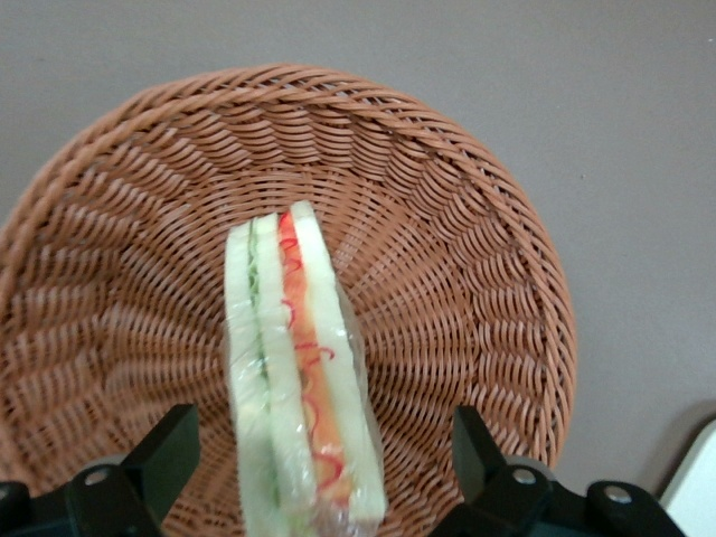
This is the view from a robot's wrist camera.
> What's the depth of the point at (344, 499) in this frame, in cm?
14.6 cm
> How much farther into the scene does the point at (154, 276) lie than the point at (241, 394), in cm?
8.1 cm
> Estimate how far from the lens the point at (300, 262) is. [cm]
19.3 cm
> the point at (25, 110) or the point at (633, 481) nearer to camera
the point at (25, 110)
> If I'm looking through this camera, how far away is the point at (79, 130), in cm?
24.6 cm
